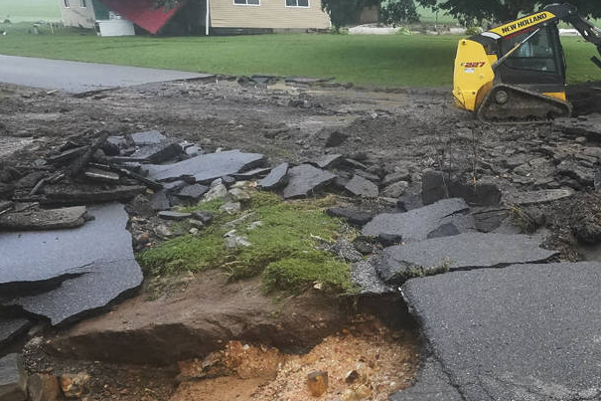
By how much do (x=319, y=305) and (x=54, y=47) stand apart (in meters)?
32.5

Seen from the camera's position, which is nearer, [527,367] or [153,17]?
[527,367]

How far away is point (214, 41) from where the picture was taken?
36677 millimetres

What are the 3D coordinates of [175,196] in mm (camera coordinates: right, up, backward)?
(-1508, 32, -8168)

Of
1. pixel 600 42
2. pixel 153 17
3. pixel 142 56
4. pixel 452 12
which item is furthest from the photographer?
pixel 153 17

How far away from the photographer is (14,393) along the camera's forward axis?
4803mm

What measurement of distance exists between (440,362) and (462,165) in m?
5.31

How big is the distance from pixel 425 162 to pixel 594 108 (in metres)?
6.55

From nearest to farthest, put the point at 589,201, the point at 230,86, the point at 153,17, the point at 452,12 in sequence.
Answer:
the point at 589,201
the point at 230,86
the point at 452,12
the point at 153,17

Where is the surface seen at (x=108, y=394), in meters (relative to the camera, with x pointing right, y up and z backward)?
(-1.43, -1.47, -4.98)

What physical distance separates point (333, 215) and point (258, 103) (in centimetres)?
956

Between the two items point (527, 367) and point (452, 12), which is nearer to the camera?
point (527, 367)

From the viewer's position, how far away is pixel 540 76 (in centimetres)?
1265

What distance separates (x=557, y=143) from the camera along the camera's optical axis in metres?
10.2

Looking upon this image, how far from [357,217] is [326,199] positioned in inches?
38.0

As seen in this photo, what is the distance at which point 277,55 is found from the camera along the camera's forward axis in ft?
92.4

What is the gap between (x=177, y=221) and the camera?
289 inches

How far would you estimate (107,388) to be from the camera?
5.03 metres

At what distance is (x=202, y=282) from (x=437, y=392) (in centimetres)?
264

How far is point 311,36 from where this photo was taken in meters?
39.5

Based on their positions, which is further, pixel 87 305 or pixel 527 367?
pixel 87 305

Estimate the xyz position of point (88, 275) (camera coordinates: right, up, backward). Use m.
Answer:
(-1.84, -0.67, -5.90)

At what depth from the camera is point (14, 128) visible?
504 inches
